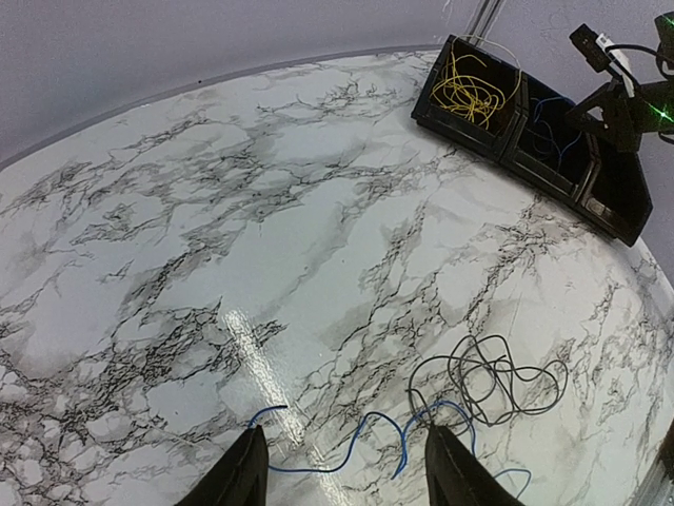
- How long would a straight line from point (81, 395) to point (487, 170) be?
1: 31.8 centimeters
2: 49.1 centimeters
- 2
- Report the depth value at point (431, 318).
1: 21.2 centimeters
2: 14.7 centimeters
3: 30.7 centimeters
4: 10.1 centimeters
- 3
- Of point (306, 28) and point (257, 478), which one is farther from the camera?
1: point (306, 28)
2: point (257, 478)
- 1
